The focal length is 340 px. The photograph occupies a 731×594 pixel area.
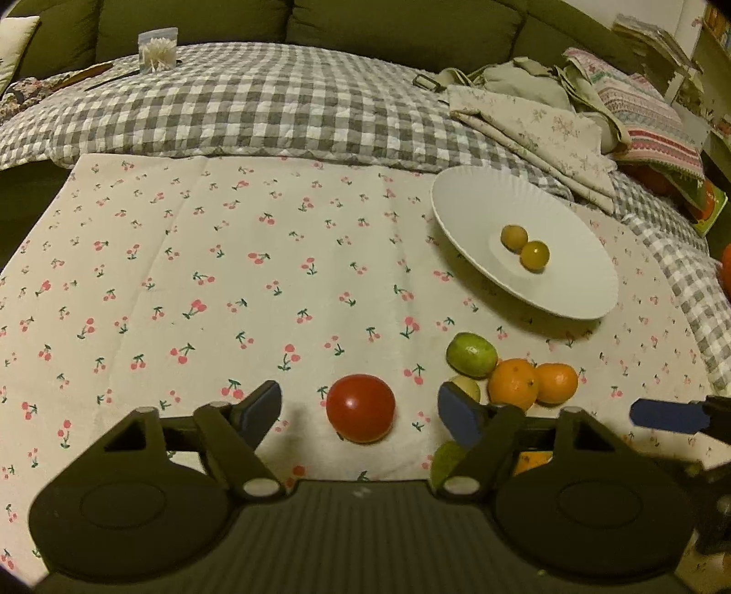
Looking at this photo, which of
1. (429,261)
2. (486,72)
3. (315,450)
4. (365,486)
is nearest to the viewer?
(365,486)

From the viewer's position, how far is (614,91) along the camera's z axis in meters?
0.457

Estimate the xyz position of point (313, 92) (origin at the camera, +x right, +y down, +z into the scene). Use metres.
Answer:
(-0.059, -0.265, 0.355)

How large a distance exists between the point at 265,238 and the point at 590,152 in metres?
0.566

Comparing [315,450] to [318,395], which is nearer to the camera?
[315,450]

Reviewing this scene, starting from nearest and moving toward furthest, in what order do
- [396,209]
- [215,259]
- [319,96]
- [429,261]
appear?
1. [215,259]
2. [429,261]
3. [396,209]
4. [319,96]

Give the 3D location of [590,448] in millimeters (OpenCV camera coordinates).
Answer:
(60, 36, 68)

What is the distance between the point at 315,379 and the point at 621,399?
0.265 metres

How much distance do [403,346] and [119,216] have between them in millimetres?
286

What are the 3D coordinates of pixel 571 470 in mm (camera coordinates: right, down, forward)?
(44, 34, 55)

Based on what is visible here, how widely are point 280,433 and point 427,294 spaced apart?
0.502ft

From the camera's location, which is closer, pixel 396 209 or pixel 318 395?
pixel 318 395

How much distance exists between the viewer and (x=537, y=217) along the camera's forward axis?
345 mm

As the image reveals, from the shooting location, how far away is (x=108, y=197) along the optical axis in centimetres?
27.3

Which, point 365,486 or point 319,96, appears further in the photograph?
point 319,96

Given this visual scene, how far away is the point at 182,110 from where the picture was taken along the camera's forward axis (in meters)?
0.311

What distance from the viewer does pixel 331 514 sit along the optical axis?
2.03 inches

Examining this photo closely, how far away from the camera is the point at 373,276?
26.2 cm

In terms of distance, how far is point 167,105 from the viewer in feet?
1.003

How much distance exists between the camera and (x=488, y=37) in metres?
0.612

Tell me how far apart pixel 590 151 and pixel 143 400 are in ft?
2.304

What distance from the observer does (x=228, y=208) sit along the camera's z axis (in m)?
0.290

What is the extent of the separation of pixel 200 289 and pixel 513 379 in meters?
0.224
